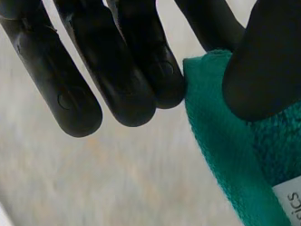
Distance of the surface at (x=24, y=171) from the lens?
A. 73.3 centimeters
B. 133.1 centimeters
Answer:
A. 73.3 centimeters
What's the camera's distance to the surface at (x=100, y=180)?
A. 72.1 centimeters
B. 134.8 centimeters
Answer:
A. 72.1 centimeters
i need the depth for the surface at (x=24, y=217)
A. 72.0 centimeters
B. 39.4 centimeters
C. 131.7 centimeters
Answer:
A. 72.0 centimeters
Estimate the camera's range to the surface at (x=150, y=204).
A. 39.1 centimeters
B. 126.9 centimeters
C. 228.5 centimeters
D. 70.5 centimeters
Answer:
D. 70.5 centimeters
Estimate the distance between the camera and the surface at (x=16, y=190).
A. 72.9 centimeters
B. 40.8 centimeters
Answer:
A. 72.9 centimeters
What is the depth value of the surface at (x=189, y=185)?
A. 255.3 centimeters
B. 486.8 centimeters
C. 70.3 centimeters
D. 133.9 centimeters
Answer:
C. 70.3 centimeters
